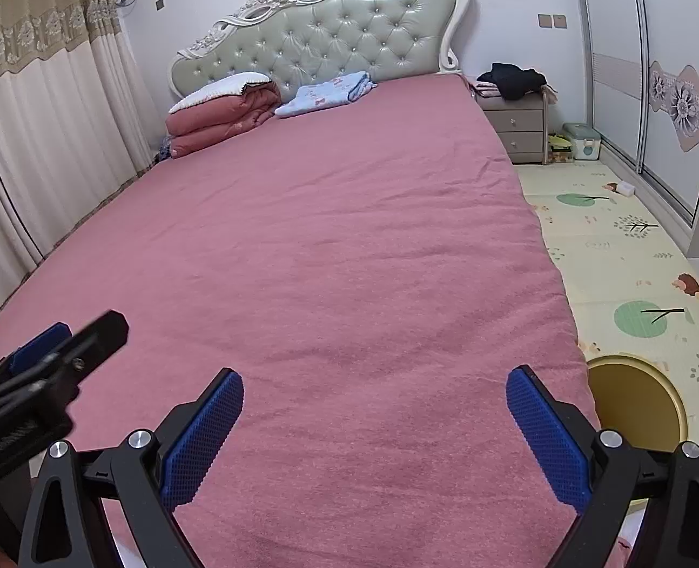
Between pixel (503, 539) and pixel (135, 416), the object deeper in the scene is pixel (135, 416).
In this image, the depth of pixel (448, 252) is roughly 15 inches.
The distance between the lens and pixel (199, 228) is 27 inches.
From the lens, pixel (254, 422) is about 10 inches away.
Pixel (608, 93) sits 48 inches from the camera.
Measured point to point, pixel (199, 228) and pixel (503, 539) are 29 inches apart.
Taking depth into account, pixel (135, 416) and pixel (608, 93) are 91 inches apart.
